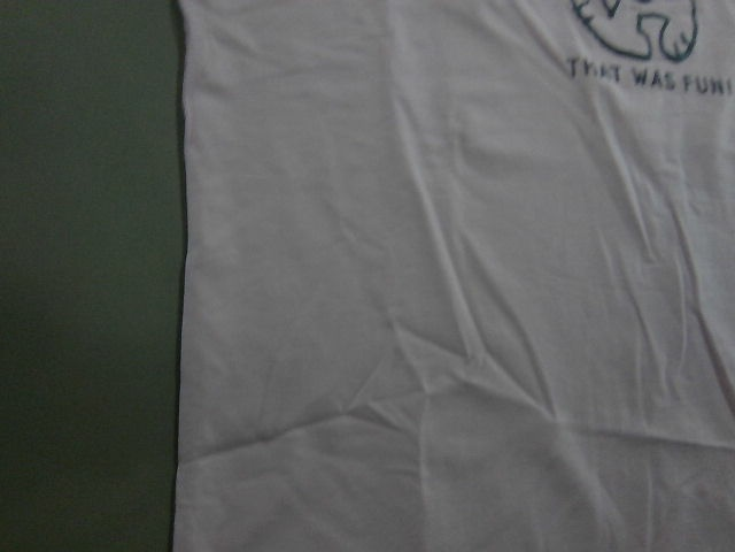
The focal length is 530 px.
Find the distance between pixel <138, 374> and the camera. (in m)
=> 0.217
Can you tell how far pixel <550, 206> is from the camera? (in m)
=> 0.271
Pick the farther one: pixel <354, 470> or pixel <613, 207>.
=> pixel <613, 207>
